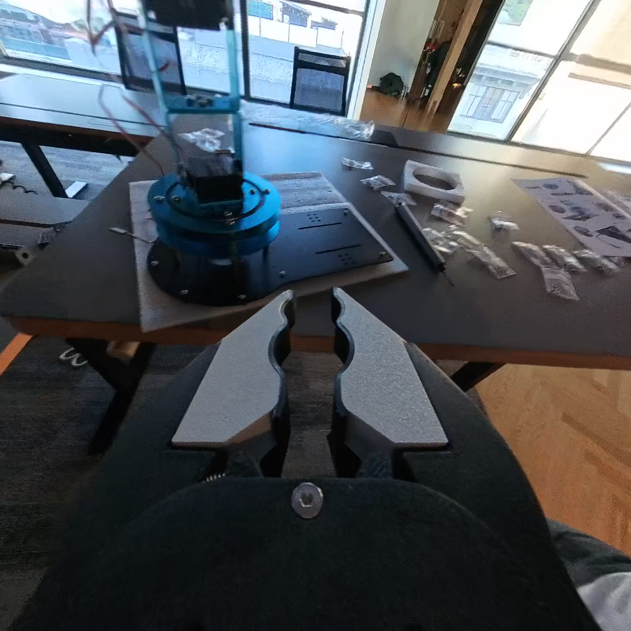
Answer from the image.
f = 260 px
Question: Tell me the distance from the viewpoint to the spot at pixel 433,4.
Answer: 87.1 in

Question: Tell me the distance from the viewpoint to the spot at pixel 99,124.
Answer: 54.5 in

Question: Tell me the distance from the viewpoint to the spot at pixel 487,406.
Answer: 56.2 in

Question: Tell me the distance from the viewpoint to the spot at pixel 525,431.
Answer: 53.9 in

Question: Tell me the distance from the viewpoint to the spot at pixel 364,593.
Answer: 1.6 in

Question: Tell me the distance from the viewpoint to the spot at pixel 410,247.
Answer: 15.5 in

